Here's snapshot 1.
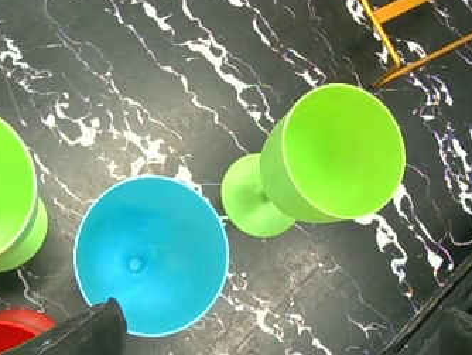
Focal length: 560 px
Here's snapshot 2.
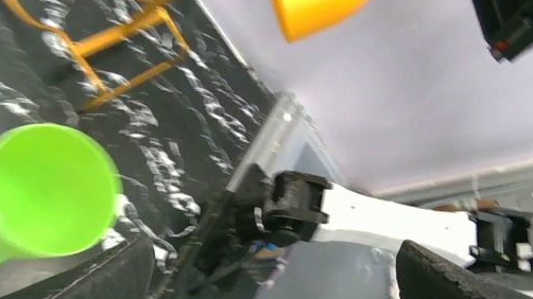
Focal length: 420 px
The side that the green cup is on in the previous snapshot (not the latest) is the right.
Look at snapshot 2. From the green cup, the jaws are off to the right as seen in the photo.
